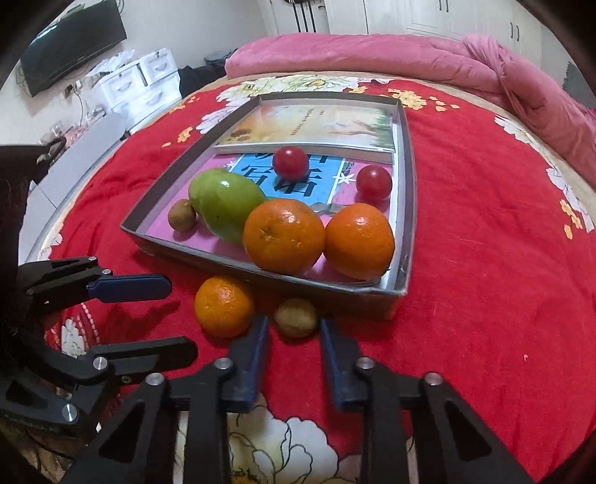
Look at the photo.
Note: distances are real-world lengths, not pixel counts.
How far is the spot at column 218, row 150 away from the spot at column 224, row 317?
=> 21.0 cm
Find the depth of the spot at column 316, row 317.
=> 12.0 cm
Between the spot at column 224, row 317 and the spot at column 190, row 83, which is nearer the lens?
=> the spot at column 224, row 317
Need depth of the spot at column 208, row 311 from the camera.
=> 11.9 cm
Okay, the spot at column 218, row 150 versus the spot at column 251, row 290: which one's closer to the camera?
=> the spot at column 251, row 290
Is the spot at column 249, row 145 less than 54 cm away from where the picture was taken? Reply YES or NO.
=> YES
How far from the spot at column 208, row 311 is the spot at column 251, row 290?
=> 2.9 cm
